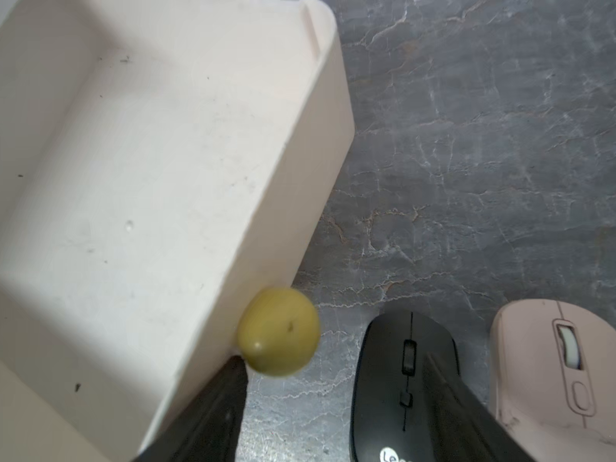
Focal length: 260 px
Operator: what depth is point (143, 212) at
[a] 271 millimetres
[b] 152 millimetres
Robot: b
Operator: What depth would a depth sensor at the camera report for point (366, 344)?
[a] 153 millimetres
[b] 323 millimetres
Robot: a
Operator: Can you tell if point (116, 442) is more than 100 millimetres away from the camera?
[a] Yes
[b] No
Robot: a
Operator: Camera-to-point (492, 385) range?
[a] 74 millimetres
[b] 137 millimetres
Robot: b
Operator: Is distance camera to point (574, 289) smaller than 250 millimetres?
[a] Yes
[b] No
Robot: a
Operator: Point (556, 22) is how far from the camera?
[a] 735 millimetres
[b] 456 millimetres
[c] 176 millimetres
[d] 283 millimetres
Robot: c
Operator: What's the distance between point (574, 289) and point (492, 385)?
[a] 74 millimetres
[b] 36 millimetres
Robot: a
